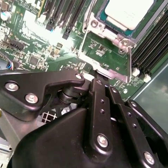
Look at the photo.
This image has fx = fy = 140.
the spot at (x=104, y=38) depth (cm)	17.9
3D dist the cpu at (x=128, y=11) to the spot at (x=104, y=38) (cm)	4.1
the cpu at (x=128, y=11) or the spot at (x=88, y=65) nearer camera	cpu at (x=128, y=11)
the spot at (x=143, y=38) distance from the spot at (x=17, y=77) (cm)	16.0
